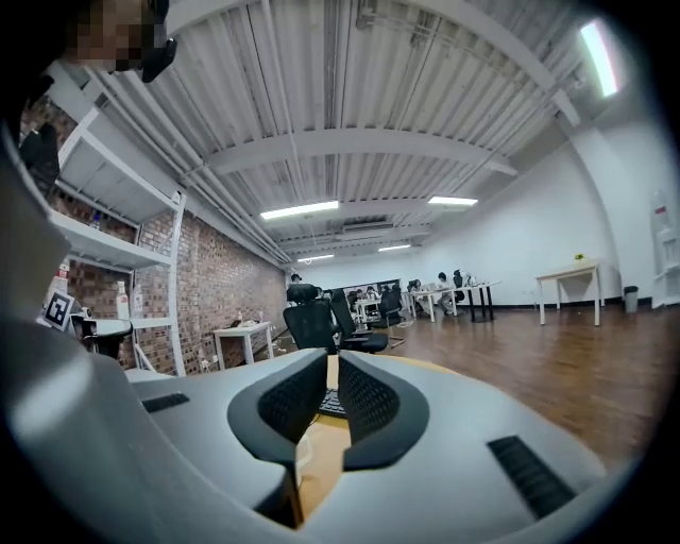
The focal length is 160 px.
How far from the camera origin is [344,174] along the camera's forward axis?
7.603 feet

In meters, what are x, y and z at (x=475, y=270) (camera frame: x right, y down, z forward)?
(3.217, 0.001, 3.115)

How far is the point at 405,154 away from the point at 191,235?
3117mm

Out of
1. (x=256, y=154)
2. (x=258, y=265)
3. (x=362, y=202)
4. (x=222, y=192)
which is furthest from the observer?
(x=258, y=265)

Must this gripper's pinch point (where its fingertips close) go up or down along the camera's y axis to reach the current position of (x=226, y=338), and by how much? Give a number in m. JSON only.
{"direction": "down", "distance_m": 0.978}

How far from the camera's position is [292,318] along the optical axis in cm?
127.4

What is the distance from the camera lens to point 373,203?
3089 mm

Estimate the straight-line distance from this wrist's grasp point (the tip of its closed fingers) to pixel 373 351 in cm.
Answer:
175.5

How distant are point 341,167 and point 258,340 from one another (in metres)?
3.552

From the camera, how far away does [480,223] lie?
9.176 feet

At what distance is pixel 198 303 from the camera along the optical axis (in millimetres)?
1643

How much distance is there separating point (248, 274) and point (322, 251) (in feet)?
7.425

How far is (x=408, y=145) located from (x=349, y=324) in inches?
92.34

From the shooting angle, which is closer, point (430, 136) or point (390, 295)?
point (430, 136)

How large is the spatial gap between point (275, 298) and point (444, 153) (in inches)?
193.36

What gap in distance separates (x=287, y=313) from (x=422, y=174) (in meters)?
3.010

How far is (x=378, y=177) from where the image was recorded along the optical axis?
245.3 centimetres

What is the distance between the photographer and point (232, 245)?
8.438ft

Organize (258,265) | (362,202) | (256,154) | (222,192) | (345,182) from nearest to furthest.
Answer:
(256,154) → (222,192) → (345,182) → (362,202) → (258,265)

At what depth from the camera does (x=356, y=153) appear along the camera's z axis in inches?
74.90

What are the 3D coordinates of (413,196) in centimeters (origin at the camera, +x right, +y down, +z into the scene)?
(159.9, -158.1, 306.0)

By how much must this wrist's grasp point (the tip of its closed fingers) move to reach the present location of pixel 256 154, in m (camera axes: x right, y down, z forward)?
(-0.889, -1.322, 1.320)

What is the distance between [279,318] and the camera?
4558 mm

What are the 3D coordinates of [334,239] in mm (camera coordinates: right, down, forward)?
(-123, -862, 4444)

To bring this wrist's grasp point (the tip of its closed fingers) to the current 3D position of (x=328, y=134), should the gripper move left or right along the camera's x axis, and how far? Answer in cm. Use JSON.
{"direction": "left", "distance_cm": 10.2}

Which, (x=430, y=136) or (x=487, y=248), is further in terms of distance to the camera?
(x=487, y=248)

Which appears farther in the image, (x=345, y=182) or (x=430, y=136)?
(x=345, y=182)
